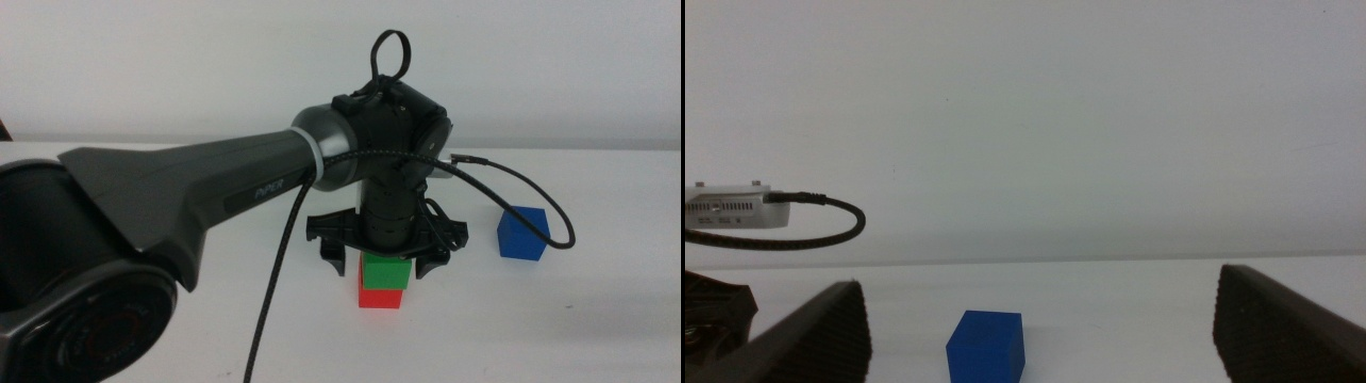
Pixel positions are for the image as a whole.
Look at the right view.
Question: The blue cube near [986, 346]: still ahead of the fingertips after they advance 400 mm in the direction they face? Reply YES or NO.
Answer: NO

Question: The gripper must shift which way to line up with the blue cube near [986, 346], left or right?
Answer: The answer is left.

